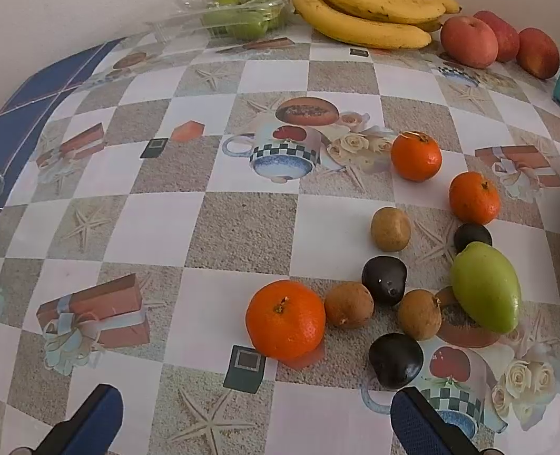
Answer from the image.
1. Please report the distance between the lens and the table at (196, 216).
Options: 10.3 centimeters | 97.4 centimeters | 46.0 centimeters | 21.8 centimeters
21.8 centimeters
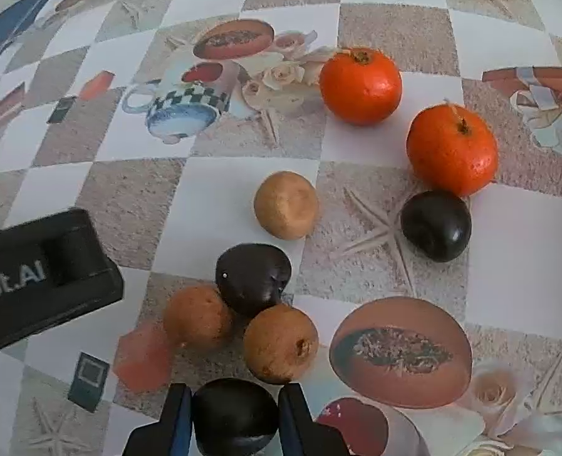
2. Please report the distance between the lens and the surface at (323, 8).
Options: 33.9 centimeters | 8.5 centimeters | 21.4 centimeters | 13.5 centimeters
21.4 centimeters
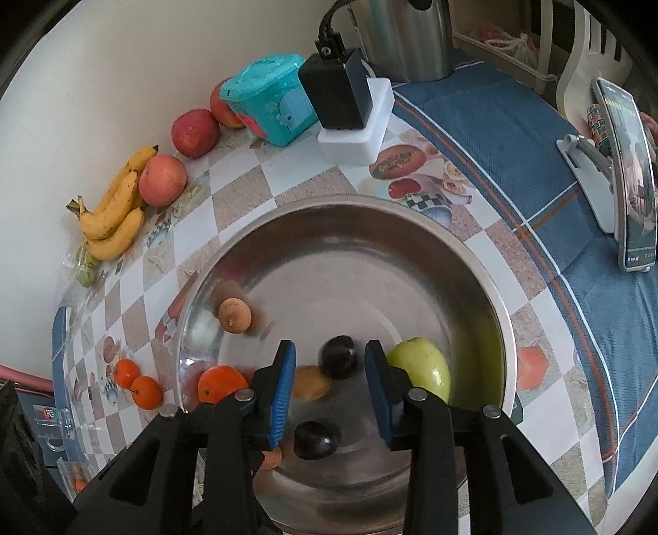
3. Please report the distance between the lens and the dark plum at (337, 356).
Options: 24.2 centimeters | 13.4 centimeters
13.4 centimeters
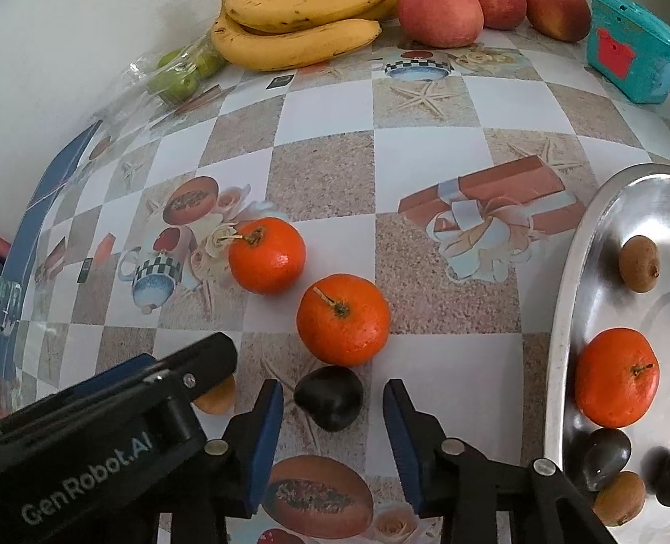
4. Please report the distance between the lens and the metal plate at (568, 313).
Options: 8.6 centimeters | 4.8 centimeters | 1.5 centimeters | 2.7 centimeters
8.6 centimeters
